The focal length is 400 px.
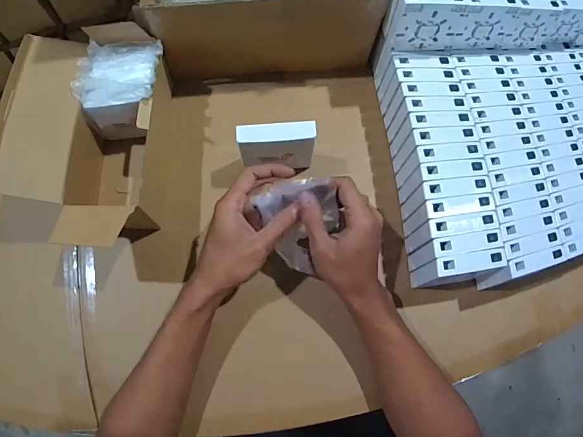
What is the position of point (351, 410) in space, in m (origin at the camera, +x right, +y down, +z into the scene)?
(0.066, 0.223, 0.410)

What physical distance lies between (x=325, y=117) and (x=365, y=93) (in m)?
0.07

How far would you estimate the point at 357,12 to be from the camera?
408 mm

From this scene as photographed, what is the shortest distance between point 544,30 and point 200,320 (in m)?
0.57

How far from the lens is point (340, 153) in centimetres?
48.9

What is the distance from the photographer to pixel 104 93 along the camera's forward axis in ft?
1.25

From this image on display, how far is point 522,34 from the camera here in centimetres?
43.6

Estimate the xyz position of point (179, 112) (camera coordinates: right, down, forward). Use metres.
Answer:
(-0.150, -0.138, 0.497)

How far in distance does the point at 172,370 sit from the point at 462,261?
0.31 m

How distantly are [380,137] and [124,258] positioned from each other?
0.36 metres

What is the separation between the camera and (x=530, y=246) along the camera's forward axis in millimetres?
388

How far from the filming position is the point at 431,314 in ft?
1.46

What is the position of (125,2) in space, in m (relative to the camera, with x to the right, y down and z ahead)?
(-0.200, -0.246, 0.384)

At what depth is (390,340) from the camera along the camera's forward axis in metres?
0.38

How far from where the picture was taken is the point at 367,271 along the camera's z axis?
37.5cm

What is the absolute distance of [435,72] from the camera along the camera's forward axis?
1.450 feet

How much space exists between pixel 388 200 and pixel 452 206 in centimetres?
9.7

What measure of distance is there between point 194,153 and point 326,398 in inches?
13.11
